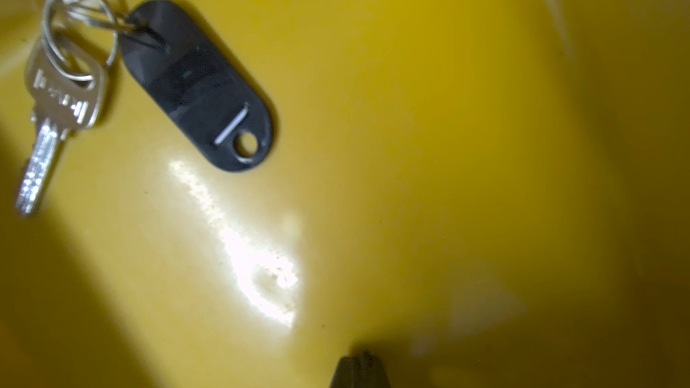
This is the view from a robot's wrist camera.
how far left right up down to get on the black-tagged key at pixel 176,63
Left 0.050 meters / up 0.080 meters
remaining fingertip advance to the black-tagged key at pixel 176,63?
~0.026 meters
